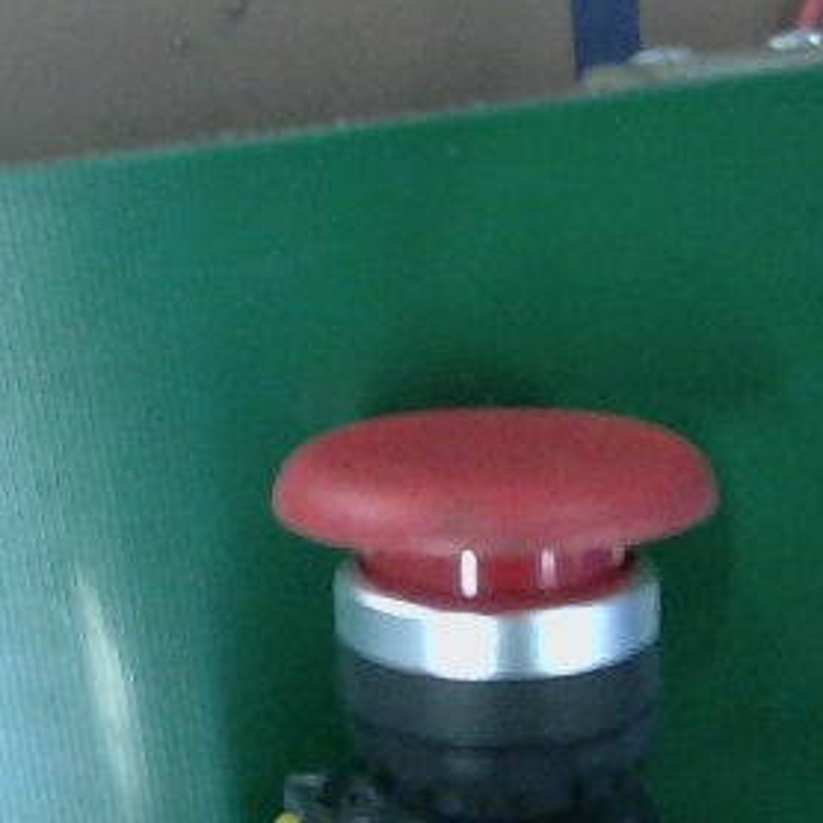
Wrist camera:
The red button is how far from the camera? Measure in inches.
Depth: 4.9 inches.
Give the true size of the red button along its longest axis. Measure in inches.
Maybe 1.6 inches.
